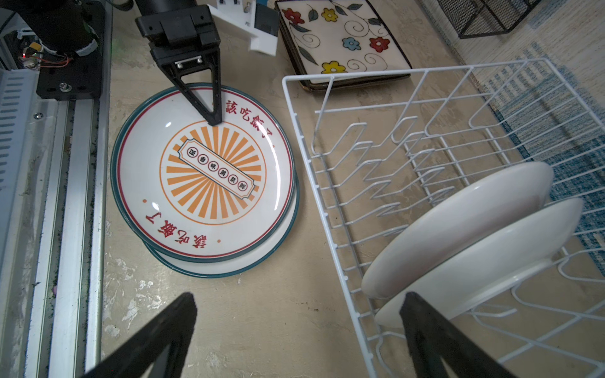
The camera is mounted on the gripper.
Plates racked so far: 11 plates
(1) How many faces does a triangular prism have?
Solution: Five faces
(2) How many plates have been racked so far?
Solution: 11 plates have been racked so far.
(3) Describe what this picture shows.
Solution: A robot workspace with patterned plates stacked on a table, a white wire dish rack holding two white plates, a floral square item, and a black robot gripper near the stack.
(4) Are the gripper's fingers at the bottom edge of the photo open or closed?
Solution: Open, with a wide gap
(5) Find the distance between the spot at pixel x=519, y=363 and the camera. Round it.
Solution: Roughly 28 centimeters.
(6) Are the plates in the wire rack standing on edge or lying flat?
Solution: The plates in the rack are standing on edge, leaning to one side.
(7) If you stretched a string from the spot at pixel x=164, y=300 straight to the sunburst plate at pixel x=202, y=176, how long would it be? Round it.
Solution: Just about 14 centimeters.
